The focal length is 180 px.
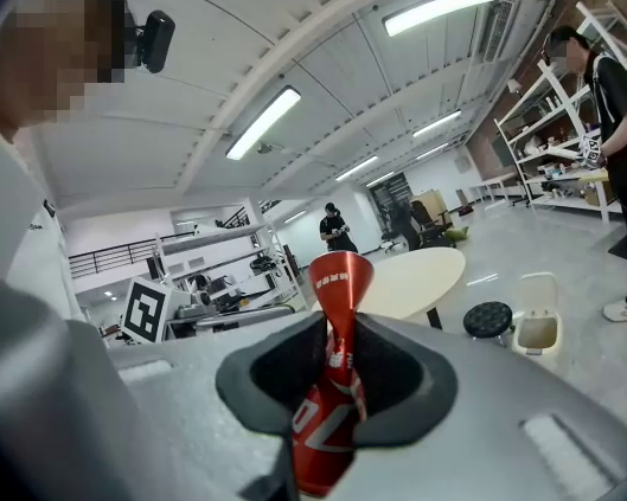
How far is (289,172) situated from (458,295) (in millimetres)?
3416

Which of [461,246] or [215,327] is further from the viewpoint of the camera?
[461,246]

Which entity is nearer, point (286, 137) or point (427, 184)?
point (286, 137)

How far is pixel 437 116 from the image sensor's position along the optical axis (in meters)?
2.85

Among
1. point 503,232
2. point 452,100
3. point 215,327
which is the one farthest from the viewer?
point 452,100

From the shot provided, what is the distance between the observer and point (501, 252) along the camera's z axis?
5.057 ft

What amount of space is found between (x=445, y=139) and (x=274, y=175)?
4.77 metres

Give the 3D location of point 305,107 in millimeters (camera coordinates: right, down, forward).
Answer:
(-162, -1811, 1882)

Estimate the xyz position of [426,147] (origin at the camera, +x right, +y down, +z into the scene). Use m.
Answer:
(3.087, -2.841, 3.875)

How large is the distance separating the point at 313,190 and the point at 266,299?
10.688 feet

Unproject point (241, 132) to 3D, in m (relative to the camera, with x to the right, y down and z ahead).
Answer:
(-0.967, -1.463, 1.954)

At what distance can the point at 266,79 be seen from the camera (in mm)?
1147

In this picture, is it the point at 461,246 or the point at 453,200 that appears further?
the point at 453,200

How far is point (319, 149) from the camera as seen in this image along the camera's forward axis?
2902 millimetres

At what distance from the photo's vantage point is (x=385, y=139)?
3468 mm

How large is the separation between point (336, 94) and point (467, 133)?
4660 millimetres

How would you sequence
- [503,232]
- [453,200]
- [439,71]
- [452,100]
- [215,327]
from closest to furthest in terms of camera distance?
1. [215,327]
2. [439,71]
3. [503,232]
4. [452,100]
5. [453,200]

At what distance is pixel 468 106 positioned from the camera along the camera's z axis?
2.37 meters

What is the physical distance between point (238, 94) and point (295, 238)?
432.2 centimetres

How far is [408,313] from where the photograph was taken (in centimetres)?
59.4

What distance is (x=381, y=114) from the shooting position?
2.19 meters

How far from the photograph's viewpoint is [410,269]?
3.253 ft

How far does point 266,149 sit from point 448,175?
4975mm
